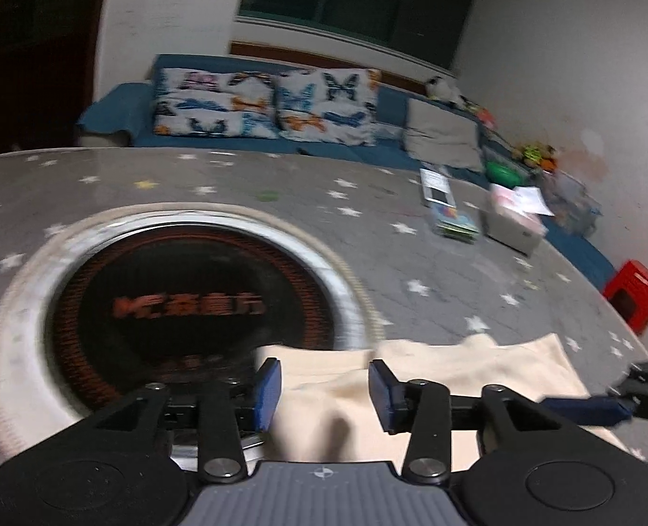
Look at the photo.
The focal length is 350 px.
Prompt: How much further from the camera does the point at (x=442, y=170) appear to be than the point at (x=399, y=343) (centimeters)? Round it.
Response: Something like 176cm.

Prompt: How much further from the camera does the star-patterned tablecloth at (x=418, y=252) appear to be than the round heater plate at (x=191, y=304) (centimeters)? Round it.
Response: Something like 14cm.

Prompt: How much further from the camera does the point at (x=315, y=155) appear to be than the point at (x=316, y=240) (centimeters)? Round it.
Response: Something like 128cm.

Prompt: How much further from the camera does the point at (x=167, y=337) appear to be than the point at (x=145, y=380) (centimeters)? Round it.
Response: Something like 3cm.

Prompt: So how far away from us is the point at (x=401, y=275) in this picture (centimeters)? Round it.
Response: Roughly 34cm from the viewpoint.

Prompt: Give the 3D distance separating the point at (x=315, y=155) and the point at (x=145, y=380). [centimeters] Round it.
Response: That's roughly 157cm.

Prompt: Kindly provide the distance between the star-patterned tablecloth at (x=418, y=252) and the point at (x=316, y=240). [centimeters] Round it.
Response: It comes to 12cm.

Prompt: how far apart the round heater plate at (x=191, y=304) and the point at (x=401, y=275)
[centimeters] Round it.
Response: About 20cm apart.

